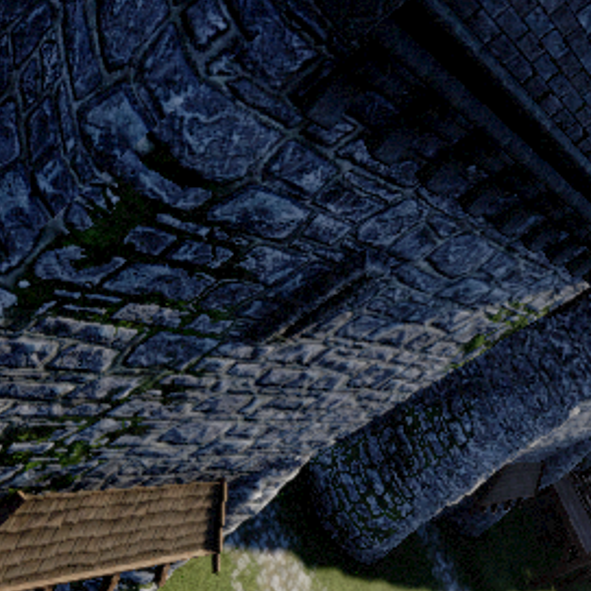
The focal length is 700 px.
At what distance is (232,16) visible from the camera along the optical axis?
471 cm

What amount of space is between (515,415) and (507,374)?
1.30 meters

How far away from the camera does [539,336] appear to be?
75.4ft

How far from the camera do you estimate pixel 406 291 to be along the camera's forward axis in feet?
30.9

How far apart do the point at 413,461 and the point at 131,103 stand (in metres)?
21.0

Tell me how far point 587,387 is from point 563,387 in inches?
28.0

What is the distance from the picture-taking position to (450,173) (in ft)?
22.3

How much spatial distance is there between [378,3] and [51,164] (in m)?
3.10

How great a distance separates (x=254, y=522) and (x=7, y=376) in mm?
16629

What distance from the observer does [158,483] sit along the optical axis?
12822 millimetres

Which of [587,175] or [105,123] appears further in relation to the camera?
[587,175]

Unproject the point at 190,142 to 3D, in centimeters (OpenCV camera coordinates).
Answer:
(-80, -120, 528)

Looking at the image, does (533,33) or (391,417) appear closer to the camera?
(533,33)

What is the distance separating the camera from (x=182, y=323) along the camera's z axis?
26.0ft

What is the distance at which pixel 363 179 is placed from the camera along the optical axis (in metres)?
6.59

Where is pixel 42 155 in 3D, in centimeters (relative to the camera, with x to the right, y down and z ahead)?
(-209, -119, 576)

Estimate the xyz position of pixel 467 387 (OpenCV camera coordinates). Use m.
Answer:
(5.81, 2.80, 24.25)

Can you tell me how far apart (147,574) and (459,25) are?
1482 centimetres

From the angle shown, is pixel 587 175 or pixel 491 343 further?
pixel 491 343

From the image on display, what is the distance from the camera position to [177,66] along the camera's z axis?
4.97 metres

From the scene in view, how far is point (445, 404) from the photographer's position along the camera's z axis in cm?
2451

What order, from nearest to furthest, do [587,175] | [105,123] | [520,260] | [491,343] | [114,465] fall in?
1. [105,123]
2. [587,175]
3. [520,260]
4. [114,465]
5. [491,343]

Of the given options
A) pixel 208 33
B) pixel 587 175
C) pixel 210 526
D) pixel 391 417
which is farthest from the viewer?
pixel 391 417
